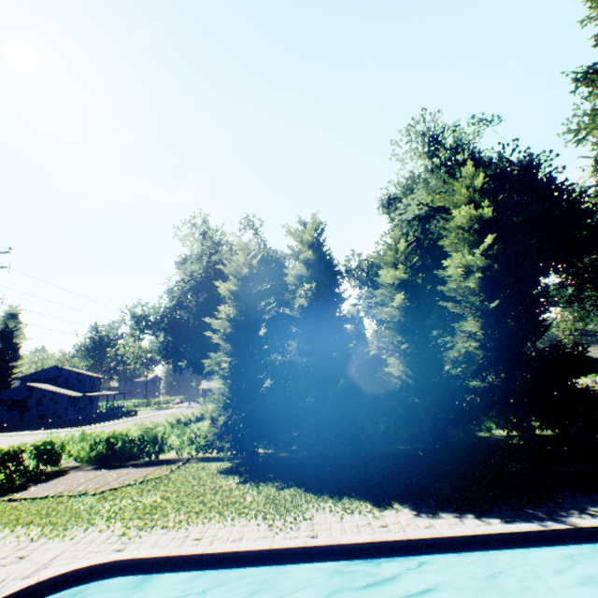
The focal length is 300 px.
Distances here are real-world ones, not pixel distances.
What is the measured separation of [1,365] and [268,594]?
3383 inches

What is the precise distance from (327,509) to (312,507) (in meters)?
0.51

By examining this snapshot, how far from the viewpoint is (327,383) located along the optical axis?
51.3 ft

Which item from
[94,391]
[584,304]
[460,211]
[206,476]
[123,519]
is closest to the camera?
[123,519]

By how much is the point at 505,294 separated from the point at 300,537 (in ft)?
49.3

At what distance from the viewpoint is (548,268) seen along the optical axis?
3036 cm

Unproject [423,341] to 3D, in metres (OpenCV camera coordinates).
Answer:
(6.70, 2.28, 16.06)

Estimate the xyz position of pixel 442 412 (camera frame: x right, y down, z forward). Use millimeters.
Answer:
(6896, 5458, 14375)

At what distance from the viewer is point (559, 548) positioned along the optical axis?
23.6ft

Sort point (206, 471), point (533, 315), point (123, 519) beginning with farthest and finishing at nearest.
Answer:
point (533, 315), point (206, 471), point (123, 519)

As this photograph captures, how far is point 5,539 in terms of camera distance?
28.9 feet

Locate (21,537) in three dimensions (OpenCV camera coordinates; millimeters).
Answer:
(-8173, 7042, 8820)

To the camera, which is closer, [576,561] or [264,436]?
[576,561]

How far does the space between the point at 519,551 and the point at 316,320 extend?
37.2 ft

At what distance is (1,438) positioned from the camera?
113ft

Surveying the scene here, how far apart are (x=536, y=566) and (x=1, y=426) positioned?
57.7 m

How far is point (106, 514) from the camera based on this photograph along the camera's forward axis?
400 inches

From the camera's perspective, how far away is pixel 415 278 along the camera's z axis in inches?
680

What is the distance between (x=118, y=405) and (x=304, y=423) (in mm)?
68620

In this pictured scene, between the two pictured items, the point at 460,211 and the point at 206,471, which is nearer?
the point at 206,471

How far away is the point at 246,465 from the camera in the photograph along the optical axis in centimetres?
1470

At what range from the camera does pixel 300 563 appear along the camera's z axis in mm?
7219

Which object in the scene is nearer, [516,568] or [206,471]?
[516,568]
